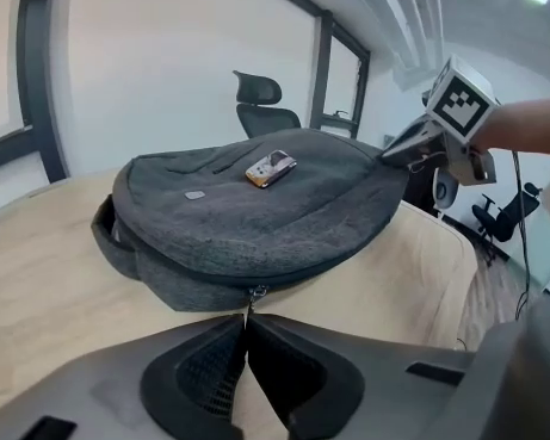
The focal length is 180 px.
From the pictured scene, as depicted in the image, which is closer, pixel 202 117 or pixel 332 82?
pixel 202 117

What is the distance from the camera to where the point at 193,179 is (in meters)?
0.241

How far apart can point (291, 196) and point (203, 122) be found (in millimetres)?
848

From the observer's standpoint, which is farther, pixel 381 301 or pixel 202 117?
pixel 202 117

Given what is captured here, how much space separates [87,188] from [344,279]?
0.489 metres

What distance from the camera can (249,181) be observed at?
10.00 inches

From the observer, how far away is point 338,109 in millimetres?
1612

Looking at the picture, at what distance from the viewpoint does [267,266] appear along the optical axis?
13.0 centimetres

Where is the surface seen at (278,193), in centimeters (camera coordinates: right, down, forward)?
(0.5, -3.3, 22.8)

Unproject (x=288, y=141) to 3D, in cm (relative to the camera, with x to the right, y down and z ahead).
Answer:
(2.6, -13.7, 30.5)

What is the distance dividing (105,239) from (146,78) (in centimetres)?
83.3

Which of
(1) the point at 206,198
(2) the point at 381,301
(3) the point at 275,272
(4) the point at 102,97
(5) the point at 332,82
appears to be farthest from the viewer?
(5) the point at 332,82

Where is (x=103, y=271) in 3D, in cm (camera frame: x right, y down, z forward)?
(-16.5, 5.0, 12.3)

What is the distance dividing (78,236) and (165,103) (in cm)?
77.4

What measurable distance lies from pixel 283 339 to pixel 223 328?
0.031m

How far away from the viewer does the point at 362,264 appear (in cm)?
19.5

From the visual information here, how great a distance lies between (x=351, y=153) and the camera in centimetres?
29.1

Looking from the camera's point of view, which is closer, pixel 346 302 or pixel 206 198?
pixel 346 302

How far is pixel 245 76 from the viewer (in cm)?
72.7

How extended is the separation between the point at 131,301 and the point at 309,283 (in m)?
0.156

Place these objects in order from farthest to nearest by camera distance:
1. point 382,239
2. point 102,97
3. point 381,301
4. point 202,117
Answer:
point 202,117 → point 102,97 → point 382,239 → point 381,301

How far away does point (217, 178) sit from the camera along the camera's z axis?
0.854 feet

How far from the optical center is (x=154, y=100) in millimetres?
598
